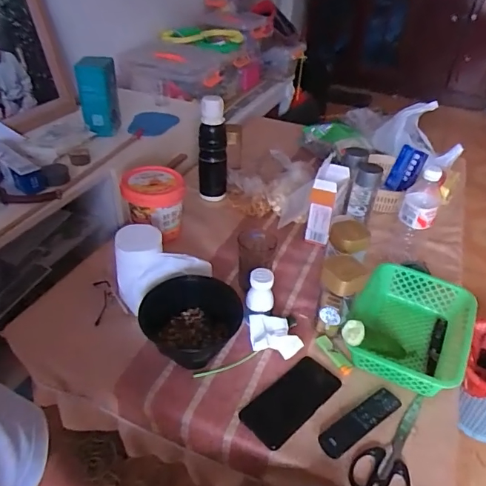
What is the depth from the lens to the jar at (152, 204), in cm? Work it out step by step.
Edge pixels: (163, 166), (163, 242)
Real size across the line of sight ≈ 16.9 cm
Size in pixels = 242 - 166 = 76 px
Focal length ≈ 430 px
Depth = focal length · real size / size in pixels = 430 · 16.9 / 76 = 95.6 cm
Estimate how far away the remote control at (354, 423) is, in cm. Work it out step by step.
Edge pixels: (323, 451), (393, 393)
Real size across the line of sight ≈ 13.3 cm
Size in pixels = √((393 - 323)² + (451 - 393)²) = 91 px
Depth = focal length · real size / size in pixels = 430 · 13.3 / 91 = 62.8 cm
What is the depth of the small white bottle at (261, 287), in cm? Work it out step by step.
Edge pixels: (260, 267), (259, 313)
Real size across the line of sight ≈ 8.0 cm
Size in pixels = √((260 - 259)² + (313 - 267)²) = 46 px
Depth = focal length · real size / size in pixels = 430 · 8.0 / 46 = 74.8 cm
